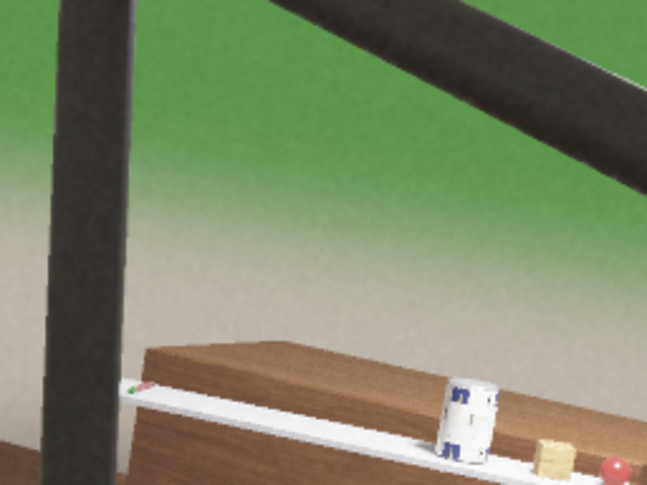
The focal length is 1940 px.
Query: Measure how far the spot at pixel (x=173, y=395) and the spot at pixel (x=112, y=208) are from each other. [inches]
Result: 69.8 inches
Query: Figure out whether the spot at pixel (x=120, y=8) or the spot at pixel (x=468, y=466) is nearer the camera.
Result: the spot at pixel (x=120, y=8)
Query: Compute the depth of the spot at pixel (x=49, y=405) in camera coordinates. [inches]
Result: 44.5 inches
